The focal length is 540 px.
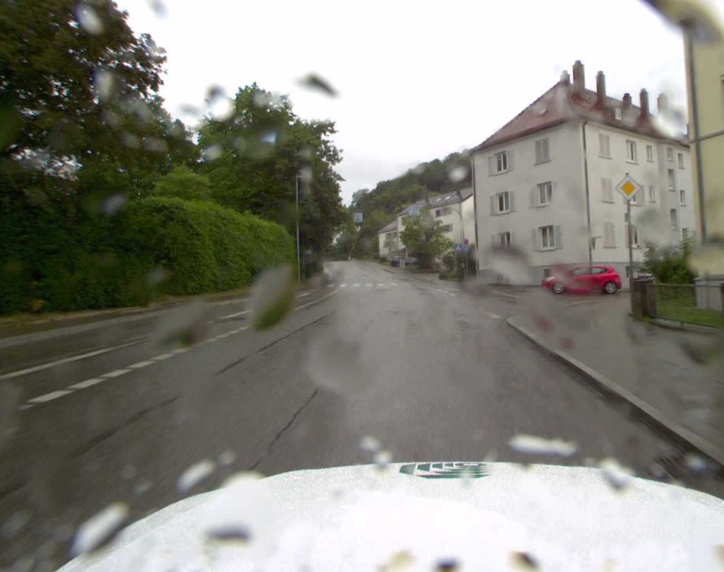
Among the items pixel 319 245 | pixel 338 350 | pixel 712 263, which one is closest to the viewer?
pixel 338 350

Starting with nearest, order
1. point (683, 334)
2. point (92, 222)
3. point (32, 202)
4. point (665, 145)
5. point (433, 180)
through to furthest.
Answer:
point (683, 334)
point (32, 202)
point (92, 222)
point (665, 145)
point (433, 180)

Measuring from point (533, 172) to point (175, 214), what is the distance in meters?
21.4

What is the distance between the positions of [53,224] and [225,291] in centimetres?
1156

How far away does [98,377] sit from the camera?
8.14 meters

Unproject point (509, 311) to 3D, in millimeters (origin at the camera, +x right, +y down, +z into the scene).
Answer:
(4532, 782, 15910)

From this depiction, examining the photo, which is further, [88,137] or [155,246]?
[155,246]

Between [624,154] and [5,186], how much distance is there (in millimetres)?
31490

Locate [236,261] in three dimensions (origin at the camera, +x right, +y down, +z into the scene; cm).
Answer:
(-605, -129, 2797)

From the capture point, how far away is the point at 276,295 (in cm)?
2834

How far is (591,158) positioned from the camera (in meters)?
30.2

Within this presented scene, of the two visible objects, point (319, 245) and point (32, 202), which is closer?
point (32, 202)

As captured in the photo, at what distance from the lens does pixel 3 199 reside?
46.6ft

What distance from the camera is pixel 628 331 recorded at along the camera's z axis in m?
9.36

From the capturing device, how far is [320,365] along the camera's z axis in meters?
8.32

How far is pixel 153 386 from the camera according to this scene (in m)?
7.41

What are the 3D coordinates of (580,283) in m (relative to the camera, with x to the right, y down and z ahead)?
(11.16, -0.11, 26.06)

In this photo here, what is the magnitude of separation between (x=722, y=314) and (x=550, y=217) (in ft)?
83.4

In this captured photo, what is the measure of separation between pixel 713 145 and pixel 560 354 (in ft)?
27.8

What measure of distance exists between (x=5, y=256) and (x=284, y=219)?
89.7 ft

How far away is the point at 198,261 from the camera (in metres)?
24.1

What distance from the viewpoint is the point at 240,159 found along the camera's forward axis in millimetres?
42171

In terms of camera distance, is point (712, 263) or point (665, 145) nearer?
point (712, 263)
